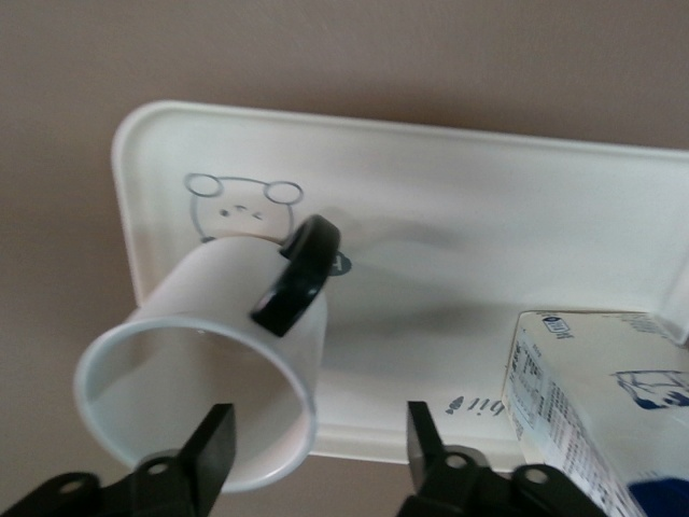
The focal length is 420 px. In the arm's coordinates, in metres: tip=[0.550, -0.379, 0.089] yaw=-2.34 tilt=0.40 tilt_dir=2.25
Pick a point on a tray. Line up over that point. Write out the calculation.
Tray: at (472, 228)
Spot straight below the gripper: (322, 415)
Error right in the picture ≈ 0.073 m
Error up in the picture ≈ 0.043 m
Picture right, in the arm's axes = (cos(yaw), sin(yaw)) = (cos(-2.34), sin(-2.34)) = (-0.696, -0.718)
Picture up, in the arm's axes = (-sin(yaw), cos(yaw)) = (0.718, -0.696)
Move = error right × picture right + error up × picture up = 0.073 × (-0.696, -0.718) + 0.043 × (0.718, -0.696) = (-0.020, -0.082) m
Goal = tip + move = (0.550, -0.379) + (-0.020, -0.082) = (0.530, -0.461) m
Distance to move = √((-0.020)² + (-0.082)²) = 0.084 m
Lined up before the move (within 0.02 m)? 0.084 ≥ 0.02, so no
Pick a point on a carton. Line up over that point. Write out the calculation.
Carton: at (596, 390)
Spot straight below the gripper: (322, 415)
Error right in the picture ≈ 0.119 m
Error up in the picture ≈ -0.005 m (measured in the arm's xy plane; from this camera angle, the point appears above the landing spot)
Picture right, in the arm's axes = (cos(yaw), sin(yaw)) = (cos(-2.34), sin(-2.34)) = (-0.696, -0.718)
Picture up, in the arm's axes = (-sin(yaw), cos(yaw)) = (0.718, -0.696)
Move = error right × picture right + error up × picture up = 0.119 × (-0.696, -0.718) + (-0.005) × (0.718, -0.696) = (-0.086, -0.082) m
Goal = tip + move = (0.550, -0.379) + (-0.086, -0.082) = (0.464, -0.461) m
Distance to move = √((-0.086)² + (-0.082)²) = 0.119 m
Lined up before the move (within 0.02 m)? 0.119 ≥ 0.02, so no
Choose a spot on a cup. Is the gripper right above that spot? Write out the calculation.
Cup: at (199, 347)
Spot straight below the gripper: (322, 415)
Error right in the picture ≈ -0.080 m
Error up in the picture ≈ -0.023 m (measured in the arm's xy plane; from this camera angle, the point appears above the landing spot)
Picture right, in the arm's axes = (cos(yaw), sin(yaw)) = (cos(-2.34), sin(-2.34)) = (-0.696, -0.718)
Picture up, in the arm's axes = (-sin(yaw), cos(yaw)) = (0.718, -0.696)
Move = error right × picture right + error up × picture up = -0.080 × (-0.696, -0.718) + (-0.023) × (0.718, -0.696) = (0.039, 0.073) m
Goal = tip + move = (0.550, -0.379) + (0.039, 0.073) = (0.589, -0.306) m
Distance to move = √(0.039² + 0.073²) = 0.083 m
Lined up (within 0.02 m)? 0.083 ≥ 0.02, so no
